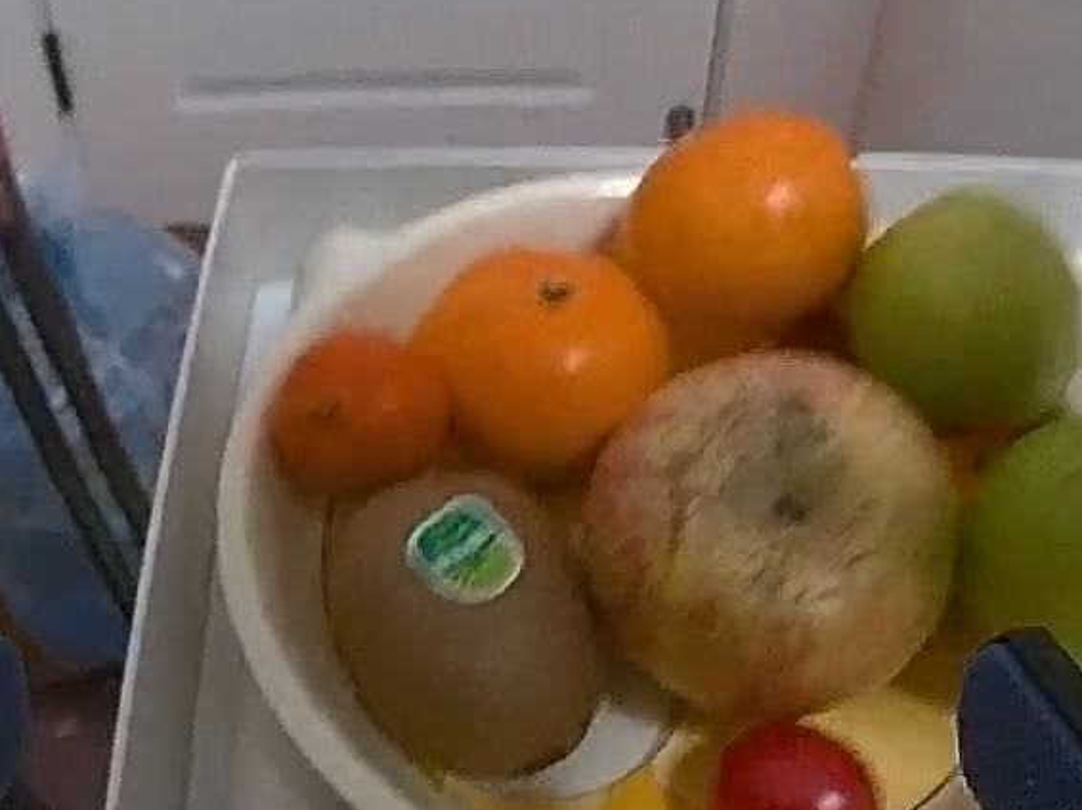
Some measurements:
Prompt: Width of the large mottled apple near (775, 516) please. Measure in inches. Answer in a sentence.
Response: The breadth of the large mottled apple near (775, 516) is about 2.7 inches.

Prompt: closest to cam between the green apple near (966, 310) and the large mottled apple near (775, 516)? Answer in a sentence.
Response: Of the green apple near (966, 310) and the large mottled apple near (775, 516), the lower depth value goes to the large mottled apple.

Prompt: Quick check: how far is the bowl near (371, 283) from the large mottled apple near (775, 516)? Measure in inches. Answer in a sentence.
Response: Going straight from the bowl near (371, 283) to the large mottled apple near (775, 516) covers 4.7 inches.

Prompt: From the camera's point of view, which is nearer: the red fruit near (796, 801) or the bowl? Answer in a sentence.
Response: Checking the red fruit near (796, 801) against the bowl, the one with less depth is the red fruit.

